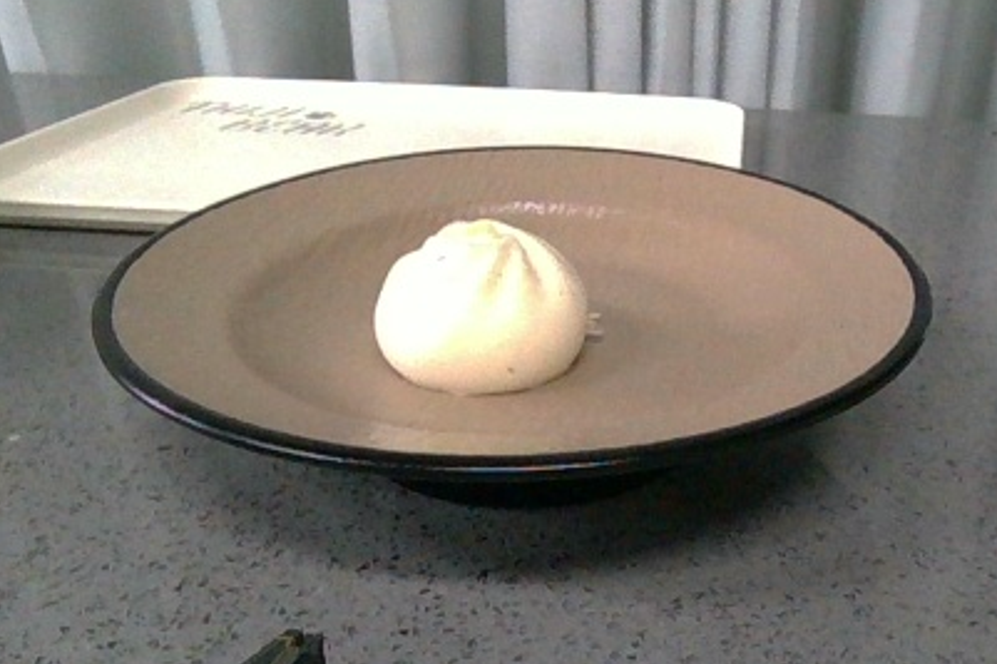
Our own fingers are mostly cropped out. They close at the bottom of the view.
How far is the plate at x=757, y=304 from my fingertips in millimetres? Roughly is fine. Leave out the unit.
213

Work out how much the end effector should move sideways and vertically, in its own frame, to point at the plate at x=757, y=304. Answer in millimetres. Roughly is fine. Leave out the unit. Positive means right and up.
31, -46

